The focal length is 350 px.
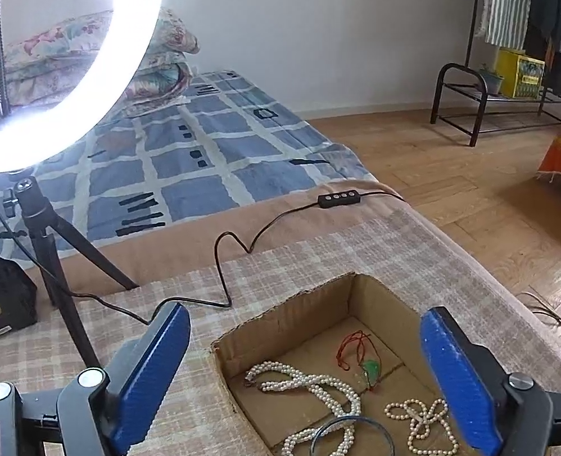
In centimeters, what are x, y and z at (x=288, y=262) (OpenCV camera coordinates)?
(0.9, 4.3, 42.9)

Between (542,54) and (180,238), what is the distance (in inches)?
95.92

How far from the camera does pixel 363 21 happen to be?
4.908ft

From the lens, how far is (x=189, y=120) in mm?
868

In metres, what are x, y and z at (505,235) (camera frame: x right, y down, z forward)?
(0.750, 0.032, 0.986)

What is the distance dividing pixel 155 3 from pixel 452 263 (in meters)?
0.431

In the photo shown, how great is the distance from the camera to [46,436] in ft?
0.190

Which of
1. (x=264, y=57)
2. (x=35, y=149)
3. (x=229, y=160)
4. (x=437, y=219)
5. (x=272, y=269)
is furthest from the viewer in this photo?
(x=264, y=57)

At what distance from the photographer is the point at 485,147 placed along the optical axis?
1560 mm

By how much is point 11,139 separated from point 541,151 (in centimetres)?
225.5

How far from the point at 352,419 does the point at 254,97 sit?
98.9 cm

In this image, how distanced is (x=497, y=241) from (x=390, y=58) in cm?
121.6

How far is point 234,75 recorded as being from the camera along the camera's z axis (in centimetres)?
128.2

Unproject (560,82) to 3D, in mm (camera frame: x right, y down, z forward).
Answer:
(1857, -960, 1597)

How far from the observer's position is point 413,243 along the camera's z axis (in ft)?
1.491

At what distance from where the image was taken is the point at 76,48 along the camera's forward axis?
707 millimetres

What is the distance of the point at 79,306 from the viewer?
0.364 meters

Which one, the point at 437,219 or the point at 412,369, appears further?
the point at 437,219

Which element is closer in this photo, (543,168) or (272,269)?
(272,269)

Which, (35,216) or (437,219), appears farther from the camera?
(437,219)

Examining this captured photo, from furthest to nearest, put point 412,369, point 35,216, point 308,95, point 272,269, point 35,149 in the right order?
point 308,95 > point 272,269 > point 412,369 > point 35,216 > point 35,149

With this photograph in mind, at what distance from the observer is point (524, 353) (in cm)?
29.5

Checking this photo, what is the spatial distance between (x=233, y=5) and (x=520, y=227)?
1439 mm
